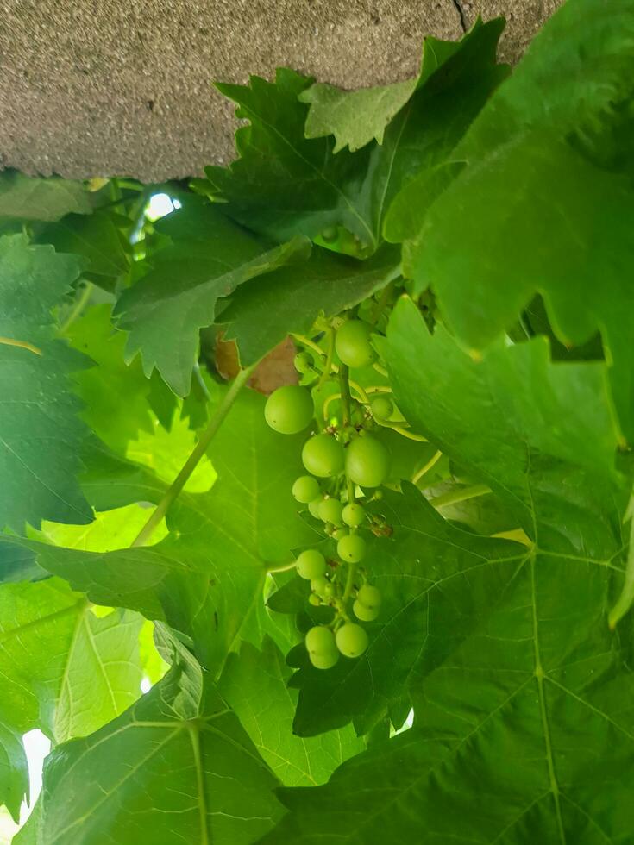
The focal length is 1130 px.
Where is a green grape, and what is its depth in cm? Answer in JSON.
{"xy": [367, 461], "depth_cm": 34.9}
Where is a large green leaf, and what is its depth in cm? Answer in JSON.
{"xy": [346, 178], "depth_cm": 38.0}
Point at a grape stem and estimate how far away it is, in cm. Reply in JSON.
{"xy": [192, 458], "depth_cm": 42.0}
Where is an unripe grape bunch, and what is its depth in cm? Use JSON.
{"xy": [337, 483], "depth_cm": 37.4}
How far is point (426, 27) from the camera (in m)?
0.367
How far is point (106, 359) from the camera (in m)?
0.456
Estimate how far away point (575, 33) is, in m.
0.296
